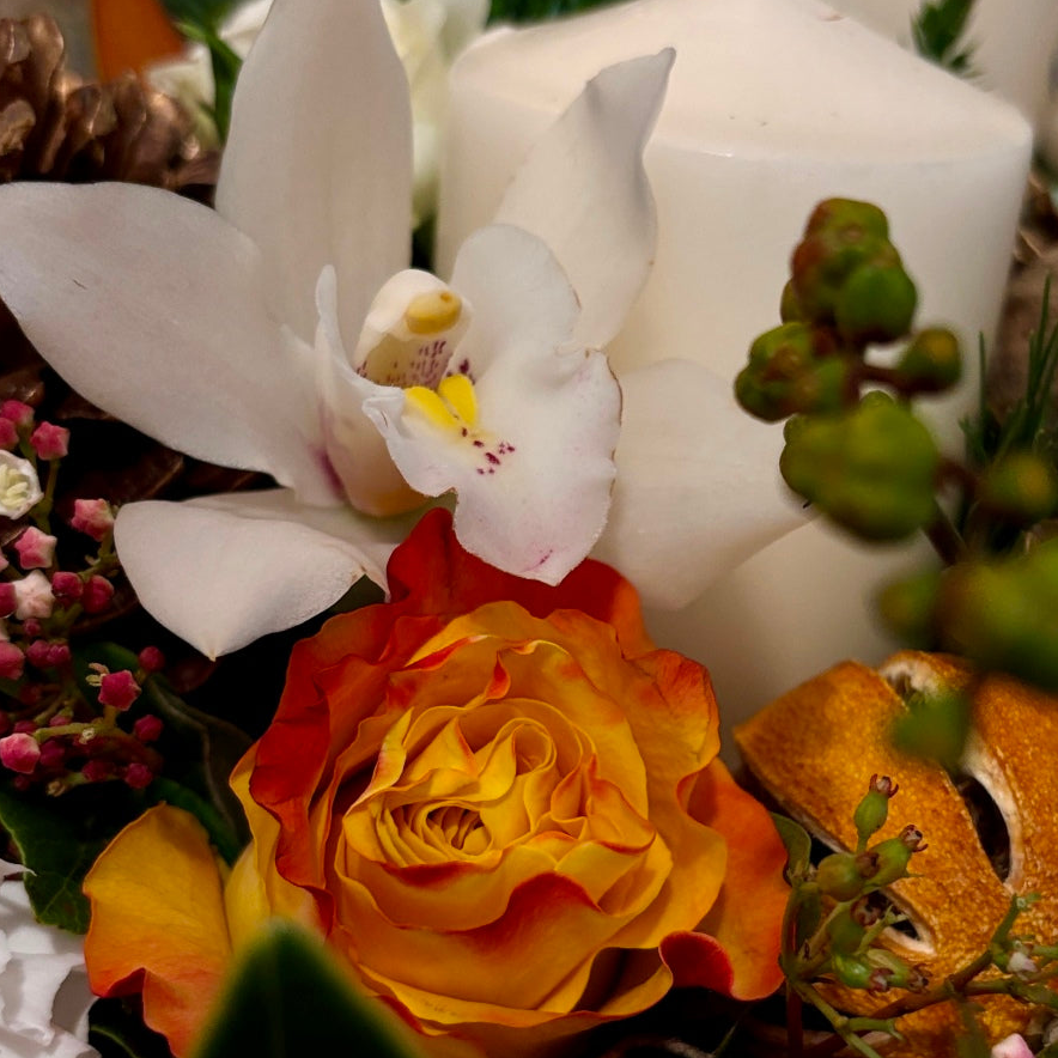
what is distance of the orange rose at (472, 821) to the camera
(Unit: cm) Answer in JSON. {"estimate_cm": 21.3}
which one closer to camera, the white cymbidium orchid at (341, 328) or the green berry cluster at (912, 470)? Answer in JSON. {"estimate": "green berry cluster"}
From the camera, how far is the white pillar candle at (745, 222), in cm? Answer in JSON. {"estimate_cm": 23.9}
